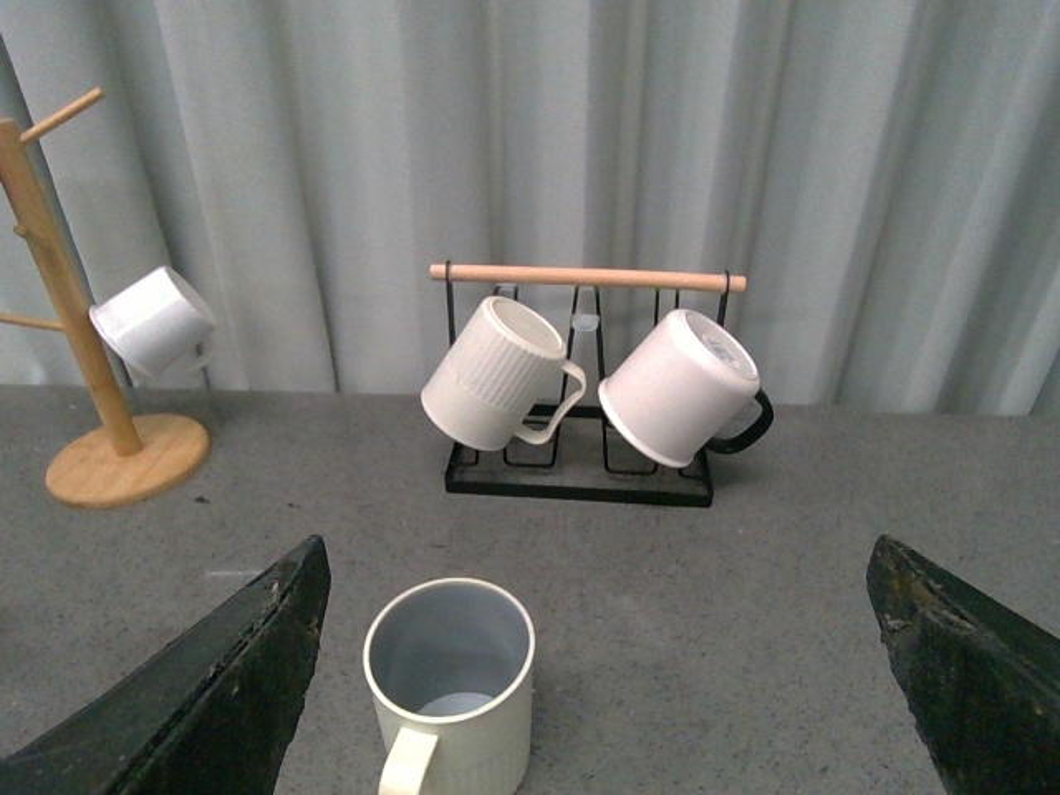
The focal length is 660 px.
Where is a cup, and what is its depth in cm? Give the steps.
Position in the image: (505, 356)
Endpoints: (465, 445), (549, 323)
Size in the image = √((549 - 465)² + (445 - 323)²) = 148 px
Actual size ≈ 11.4 cm
Depth = focal length · actual size / size in the image = 660 · 11.4 / 148 = 50.8 cm
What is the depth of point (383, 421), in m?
0.654
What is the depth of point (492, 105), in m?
0.578
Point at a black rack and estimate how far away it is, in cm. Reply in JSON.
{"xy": [524, 471], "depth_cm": 57.8}
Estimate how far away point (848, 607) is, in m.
0.451
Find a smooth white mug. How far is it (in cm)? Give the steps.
Position in the image: (689, 376)
Endpoints: (640, 451), (741, 347)
Size in the image = √((741 - 640)² + (451 - 347)²) = 145 px
Actual size ≈ 10.7 cm
Depth = focal length · actual size / size in the image = 660 · 10.7 / 145 = 48.7 cm
